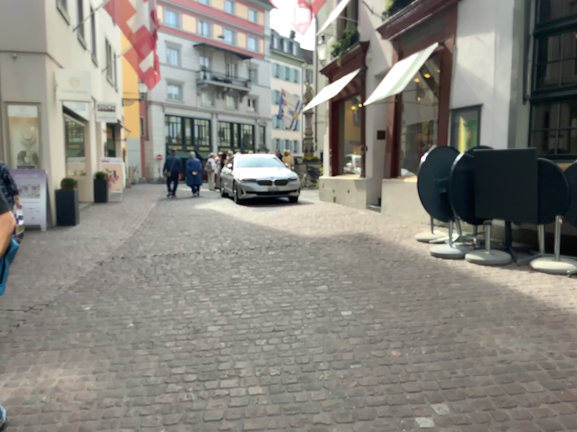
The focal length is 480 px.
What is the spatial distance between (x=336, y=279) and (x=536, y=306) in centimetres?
180

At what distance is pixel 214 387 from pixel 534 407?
5.39 ft

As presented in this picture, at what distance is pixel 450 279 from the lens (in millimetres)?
4527

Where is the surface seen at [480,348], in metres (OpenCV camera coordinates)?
(1.22, 0.82, 2.96)

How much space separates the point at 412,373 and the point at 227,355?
3.78 ft

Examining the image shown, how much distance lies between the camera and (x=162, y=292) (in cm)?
459

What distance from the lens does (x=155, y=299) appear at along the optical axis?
172 inches

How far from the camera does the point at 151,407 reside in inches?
98.7

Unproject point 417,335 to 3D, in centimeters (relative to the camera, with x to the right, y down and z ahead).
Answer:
(90, 81, 322)

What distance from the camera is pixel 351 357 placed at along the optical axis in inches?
116

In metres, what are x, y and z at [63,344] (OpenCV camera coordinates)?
(-1.57, 0.91, 3.39)

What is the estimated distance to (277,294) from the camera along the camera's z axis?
4340 millimetres

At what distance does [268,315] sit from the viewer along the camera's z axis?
381cm

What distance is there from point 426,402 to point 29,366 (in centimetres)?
242

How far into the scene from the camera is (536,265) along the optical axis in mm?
4836

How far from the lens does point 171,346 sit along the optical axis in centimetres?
327
